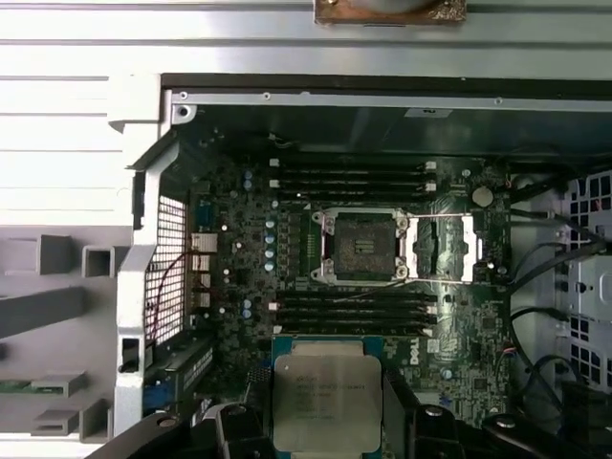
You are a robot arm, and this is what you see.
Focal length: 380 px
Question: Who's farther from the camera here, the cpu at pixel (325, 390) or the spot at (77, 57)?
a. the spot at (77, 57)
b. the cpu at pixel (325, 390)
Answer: a

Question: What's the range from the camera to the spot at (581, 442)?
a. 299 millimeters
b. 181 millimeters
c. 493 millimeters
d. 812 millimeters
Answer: a

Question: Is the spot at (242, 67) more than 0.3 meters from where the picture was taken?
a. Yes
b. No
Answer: a

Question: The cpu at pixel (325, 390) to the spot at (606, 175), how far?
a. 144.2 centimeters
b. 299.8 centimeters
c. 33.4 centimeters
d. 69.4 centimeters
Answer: c

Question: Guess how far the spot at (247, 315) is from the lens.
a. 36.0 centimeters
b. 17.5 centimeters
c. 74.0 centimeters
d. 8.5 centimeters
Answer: a

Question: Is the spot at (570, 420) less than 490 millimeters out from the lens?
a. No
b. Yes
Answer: b

